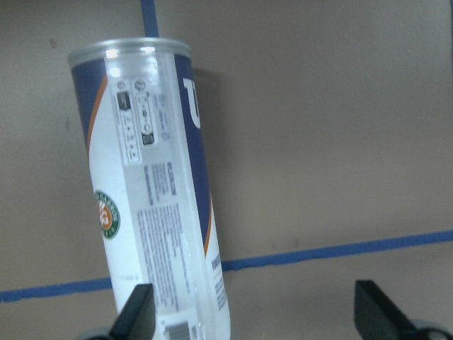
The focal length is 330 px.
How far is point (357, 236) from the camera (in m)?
0.275
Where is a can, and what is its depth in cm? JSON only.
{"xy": [134, 84], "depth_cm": 17.5}
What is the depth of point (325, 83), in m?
0.258
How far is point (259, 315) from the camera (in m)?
0.276
